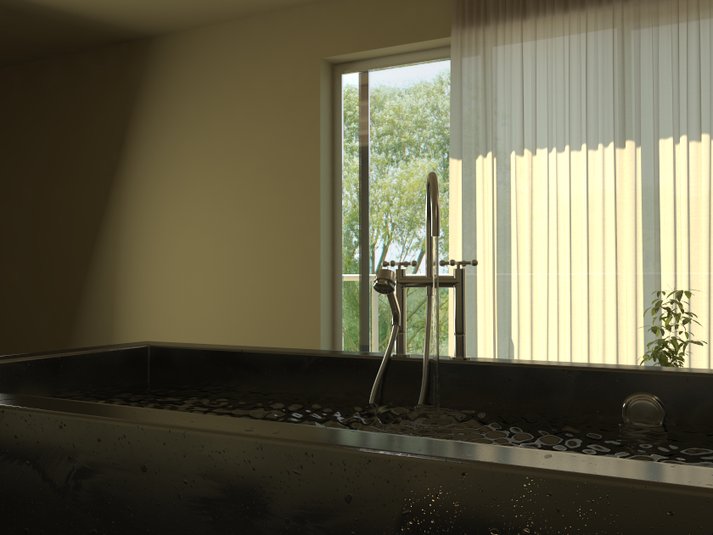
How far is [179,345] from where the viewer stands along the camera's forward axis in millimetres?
2282

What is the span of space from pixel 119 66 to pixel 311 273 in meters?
2.20

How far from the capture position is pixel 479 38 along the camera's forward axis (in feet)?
13.5

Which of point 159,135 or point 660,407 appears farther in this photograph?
point 159,135

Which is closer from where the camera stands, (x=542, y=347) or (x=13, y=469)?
(x=13, y=469)

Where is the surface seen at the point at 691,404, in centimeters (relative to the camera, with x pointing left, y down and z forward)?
(-71, 29, 162)

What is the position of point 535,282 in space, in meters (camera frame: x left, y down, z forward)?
(-0.93, 0.08, 3.95)

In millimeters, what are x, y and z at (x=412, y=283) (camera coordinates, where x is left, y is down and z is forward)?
(-143, 40, 1949)

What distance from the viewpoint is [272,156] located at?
188 inches

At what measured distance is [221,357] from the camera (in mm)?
2186

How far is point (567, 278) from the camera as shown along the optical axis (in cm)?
390

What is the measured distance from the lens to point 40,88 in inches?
227

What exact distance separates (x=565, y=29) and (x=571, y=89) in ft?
1.06

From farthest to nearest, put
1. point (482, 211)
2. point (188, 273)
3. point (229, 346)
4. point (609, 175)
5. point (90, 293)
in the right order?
point (90, 293), point (188, 273), point (482, 211), point (609, 175), point (229, 346)

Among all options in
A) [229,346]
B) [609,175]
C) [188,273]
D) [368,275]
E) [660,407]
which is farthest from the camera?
[188,273]

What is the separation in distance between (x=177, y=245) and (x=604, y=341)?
2.83m

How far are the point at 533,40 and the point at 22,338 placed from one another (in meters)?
4.35

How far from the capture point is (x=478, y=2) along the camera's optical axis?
4.13 m

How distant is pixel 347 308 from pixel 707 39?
2439 mm

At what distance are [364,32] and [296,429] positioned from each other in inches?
151

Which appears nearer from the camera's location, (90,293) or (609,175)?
(609,175)

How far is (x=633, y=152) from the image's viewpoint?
3.75 meters

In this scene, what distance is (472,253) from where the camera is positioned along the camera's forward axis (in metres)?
4.12
